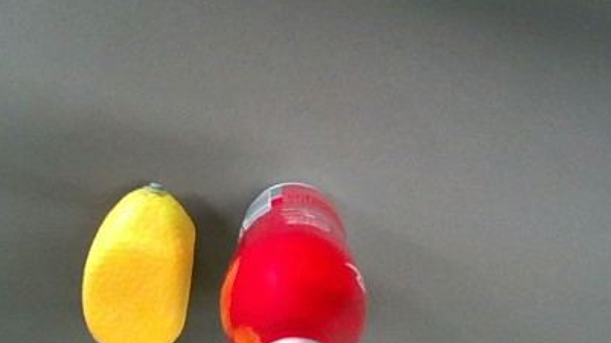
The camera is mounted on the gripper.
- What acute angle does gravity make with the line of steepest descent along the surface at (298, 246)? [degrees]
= 13
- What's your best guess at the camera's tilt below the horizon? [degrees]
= 81
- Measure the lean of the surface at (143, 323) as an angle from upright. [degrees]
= 77
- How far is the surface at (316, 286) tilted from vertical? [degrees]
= 30
